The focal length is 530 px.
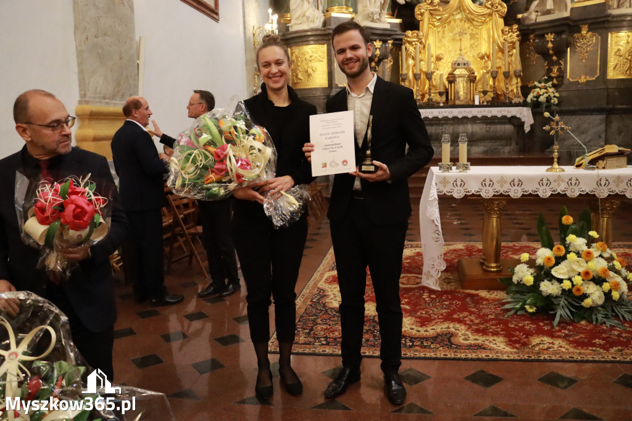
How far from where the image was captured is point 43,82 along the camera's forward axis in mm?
4695

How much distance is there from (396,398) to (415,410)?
116 mm

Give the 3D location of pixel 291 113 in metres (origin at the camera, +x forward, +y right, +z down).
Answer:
(2.76, -0.13, -0.51)

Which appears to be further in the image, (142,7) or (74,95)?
(142,7)

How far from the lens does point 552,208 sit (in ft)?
29.3

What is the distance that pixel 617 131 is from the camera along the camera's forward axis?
10758 mm

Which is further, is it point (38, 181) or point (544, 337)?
point (544, 337)

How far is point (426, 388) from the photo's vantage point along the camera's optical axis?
305 centimetres

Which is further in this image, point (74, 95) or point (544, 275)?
point (74, 95)

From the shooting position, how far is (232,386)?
3.16m

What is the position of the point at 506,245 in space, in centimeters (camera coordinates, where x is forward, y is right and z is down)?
(646, 234, 44)

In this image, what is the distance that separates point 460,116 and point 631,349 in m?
8.51

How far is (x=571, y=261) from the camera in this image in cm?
410

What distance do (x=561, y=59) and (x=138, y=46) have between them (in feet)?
30.4

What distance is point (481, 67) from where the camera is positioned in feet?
41.9

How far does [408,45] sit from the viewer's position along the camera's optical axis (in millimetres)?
12664

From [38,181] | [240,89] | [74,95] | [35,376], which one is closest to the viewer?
[35,376]

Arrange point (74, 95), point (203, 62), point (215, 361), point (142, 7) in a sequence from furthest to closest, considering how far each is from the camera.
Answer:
point (203, 62), point (142, 7), point (74, 95), point (215, 361)

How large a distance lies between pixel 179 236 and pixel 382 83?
3884 millimetres

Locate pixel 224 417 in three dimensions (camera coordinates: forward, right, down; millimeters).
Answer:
(2795, -488, 1102)

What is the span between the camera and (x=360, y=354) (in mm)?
3160

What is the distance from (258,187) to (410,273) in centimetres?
325

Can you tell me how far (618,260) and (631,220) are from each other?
444cm
